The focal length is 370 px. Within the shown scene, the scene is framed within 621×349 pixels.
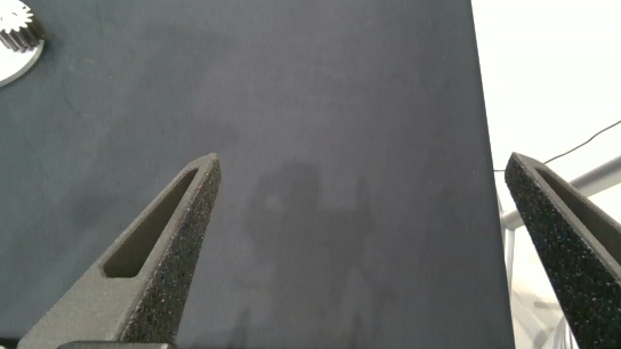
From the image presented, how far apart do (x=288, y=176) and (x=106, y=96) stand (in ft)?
0.71

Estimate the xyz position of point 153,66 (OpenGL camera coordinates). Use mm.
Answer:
(-180, 124, -439)

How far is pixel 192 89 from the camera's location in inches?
17.00

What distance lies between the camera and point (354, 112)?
0.45 m

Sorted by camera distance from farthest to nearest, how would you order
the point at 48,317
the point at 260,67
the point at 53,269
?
the point at 260,67, the point at 53,269, the point at 48,317

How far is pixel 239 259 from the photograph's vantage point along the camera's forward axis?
0.36 meters

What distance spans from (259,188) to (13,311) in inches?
9.13

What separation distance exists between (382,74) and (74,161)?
361 millimetres

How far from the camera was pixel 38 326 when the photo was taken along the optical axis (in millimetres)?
69

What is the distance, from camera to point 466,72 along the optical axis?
0.50 meters

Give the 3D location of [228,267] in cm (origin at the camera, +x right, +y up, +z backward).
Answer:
(-7.7, -8.9, -35.6)

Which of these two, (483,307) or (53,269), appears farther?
(483,307)

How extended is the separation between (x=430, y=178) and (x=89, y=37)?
42.9 cm

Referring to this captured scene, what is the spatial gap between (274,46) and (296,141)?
13.9 centimetres

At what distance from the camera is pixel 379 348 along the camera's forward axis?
1.118 ft

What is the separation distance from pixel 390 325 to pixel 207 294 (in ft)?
0.58

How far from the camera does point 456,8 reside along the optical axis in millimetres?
548

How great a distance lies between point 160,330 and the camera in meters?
0.08

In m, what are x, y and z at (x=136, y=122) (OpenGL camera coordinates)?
(-0.185, 0.055, -0.406)

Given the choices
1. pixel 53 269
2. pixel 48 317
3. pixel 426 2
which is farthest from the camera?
pixel 426 2

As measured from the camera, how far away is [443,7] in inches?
21.48

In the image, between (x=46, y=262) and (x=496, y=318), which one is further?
(x=496, y=318)
